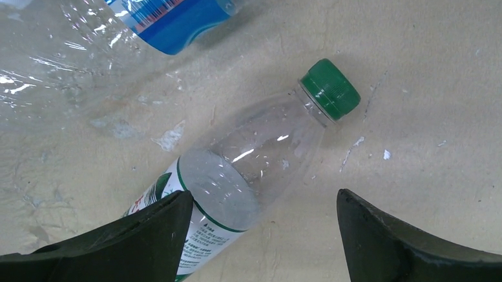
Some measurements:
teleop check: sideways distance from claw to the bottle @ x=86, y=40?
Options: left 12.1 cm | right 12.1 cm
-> left 12.1 cm
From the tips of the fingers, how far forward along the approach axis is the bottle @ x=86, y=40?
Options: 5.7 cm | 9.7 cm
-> 9.7 cm
